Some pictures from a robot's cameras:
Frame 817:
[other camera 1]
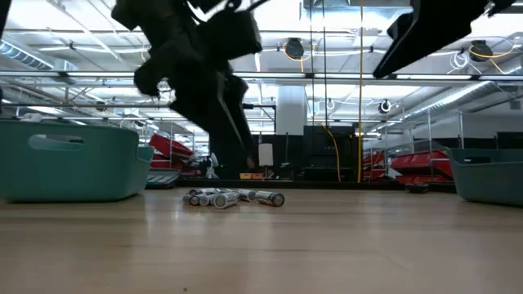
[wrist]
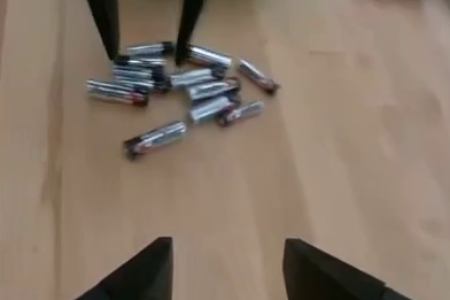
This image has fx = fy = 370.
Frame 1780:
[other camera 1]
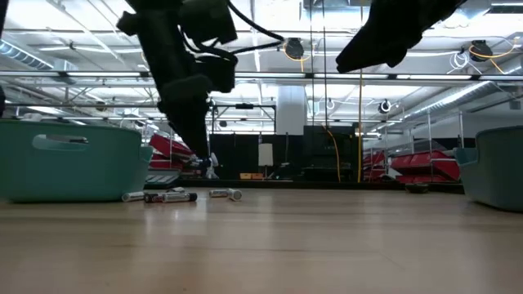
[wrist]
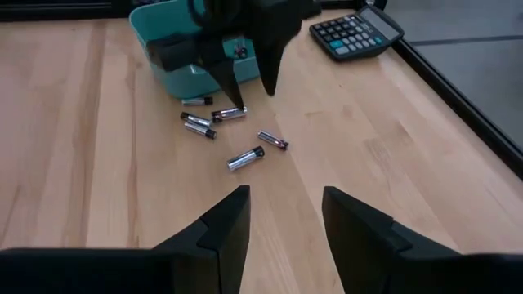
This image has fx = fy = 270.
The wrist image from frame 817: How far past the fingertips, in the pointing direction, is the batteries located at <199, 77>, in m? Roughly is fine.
0.23
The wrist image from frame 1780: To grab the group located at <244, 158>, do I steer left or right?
left
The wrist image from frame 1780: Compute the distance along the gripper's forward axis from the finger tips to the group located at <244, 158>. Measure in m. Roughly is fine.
0.20
